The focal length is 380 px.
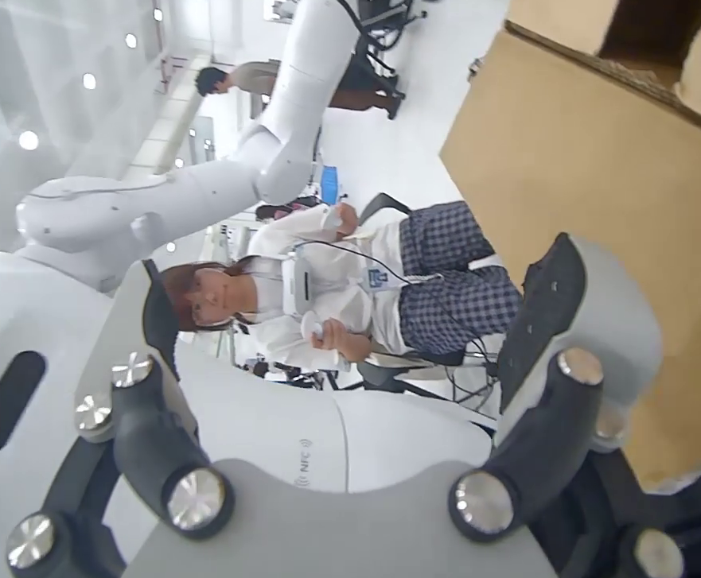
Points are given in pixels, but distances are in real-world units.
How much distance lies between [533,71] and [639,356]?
241 mm

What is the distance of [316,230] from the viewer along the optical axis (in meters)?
1.119

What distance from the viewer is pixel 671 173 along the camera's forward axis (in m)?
0.152

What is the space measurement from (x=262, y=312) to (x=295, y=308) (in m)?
0.113

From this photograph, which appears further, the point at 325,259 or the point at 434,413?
the point at 325,259

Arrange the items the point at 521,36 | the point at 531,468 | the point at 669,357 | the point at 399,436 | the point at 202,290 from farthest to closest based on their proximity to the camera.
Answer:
the point at 202,290, the point at 399,436, the point at 521,36, the point at 669,357, the point at 531,468

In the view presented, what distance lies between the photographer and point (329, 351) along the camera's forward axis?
3.522 ft

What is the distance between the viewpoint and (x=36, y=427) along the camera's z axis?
260mm

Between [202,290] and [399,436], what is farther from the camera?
[202,290]

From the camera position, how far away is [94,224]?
444mm

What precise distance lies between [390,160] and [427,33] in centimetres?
94.1

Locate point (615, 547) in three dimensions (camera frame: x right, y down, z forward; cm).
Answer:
(4.7, 4.7, 6.9)

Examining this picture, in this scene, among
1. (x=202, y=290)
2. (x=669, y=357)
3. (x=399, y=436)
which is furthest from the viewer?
(x=202, y=290)

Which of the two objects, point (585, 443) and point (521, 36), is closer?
point (585, 443)

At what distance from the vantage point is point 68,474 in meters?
0.077

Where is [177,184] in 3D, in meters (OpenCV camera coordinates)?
(-0.250, -0.145, 0.526)

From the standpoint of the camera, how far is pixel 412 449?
1.307ft

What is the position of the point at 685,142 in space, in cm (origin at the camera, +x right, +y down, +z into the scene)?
(14.3, -6.1, 14.6)

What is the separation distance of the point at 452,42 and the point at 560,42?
224.9 centimetres

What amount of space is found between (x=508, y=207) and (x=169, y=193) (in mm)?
450

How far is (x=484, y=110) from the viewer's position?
29.2cm

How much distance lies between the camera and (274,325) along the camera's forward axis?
1.055 m

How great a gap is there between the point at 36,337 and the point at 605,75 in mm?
416
